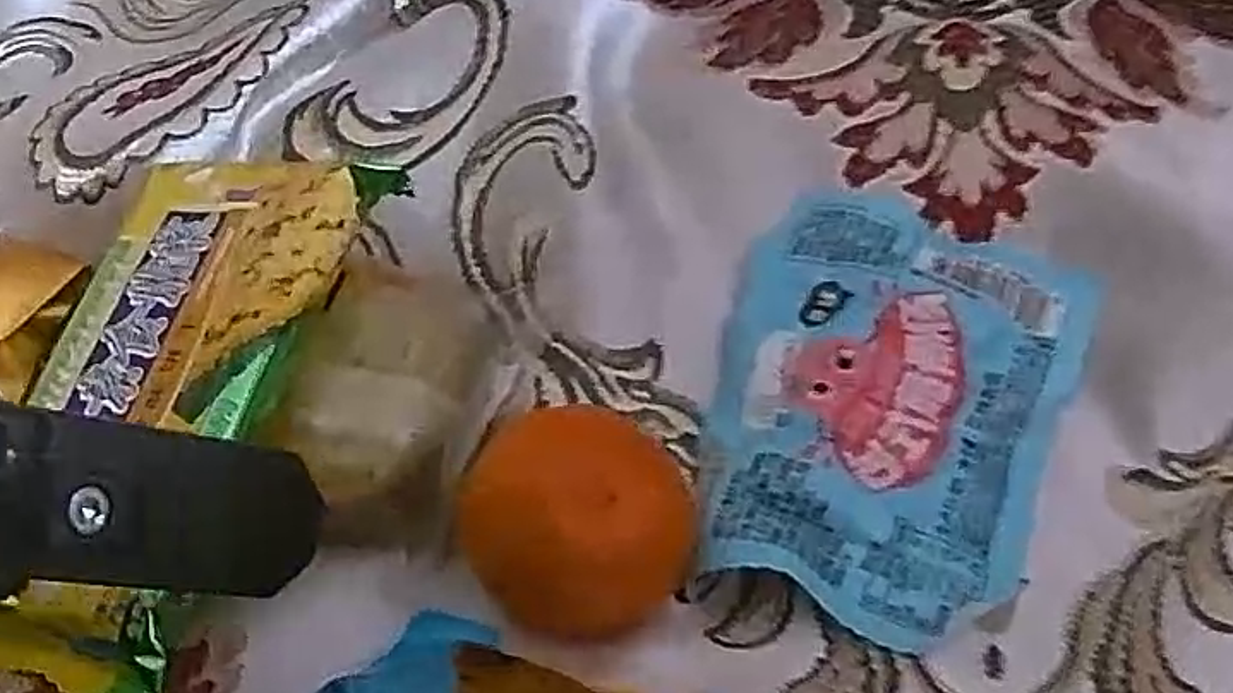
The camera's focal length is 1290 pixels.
1. Which item is bigger in physical size, the orange ball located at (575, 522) or the light blue packet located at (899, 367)? Return JSON.
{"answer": "light blue packet"}
2. As seen in the frame, should the light blue packet be carried up or down to reach the orange ball? Return JSON.
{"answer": "down"}
3. To end up at the orange ball, should the light blue packet be nudged left or right? Return JSON.
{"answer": "left"}
